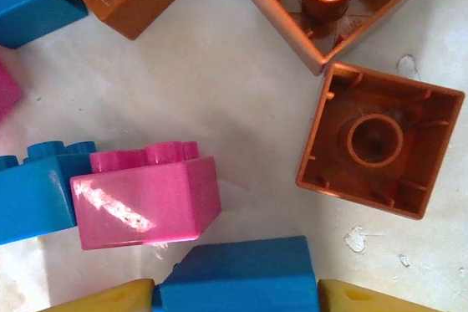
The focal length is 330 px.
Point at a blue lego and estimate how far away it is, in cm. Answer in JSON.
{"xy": [16, 202], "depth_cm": 8.6}
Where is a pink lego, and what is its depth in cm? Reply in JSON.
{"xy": [154, 193], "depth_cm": 7.9}
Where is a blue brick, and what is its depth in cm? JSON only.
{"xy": [239, 301], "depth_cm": 7.7}
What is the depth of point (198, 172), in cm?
8.8
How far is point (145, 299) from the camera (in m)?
0.083
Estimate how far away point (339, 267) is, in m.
0.106
